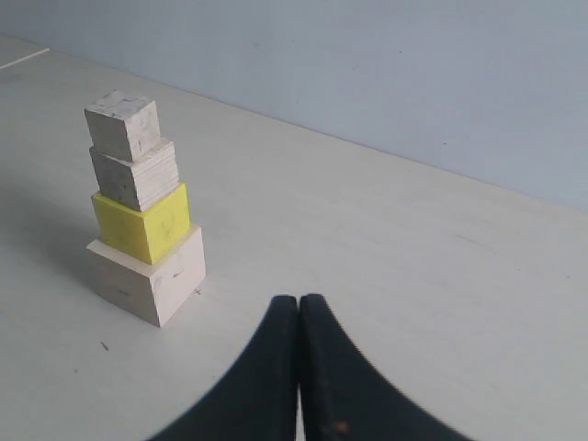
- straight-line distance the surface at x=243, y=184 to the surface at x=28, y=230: 27.9 cm
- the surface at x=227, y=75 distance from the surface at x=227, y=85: 2.0 cm
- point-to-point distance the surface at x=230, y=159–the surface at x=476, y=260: 38.2 cm
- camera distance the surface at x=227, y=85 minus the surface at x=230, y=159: 12.4 cm
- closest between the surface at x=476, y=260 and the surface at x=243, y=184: the surface at x=476, y=260
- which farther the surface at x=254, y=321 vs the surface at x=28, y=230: the surface at x=28, y=230
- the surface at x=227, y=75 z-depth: 81.9 cm
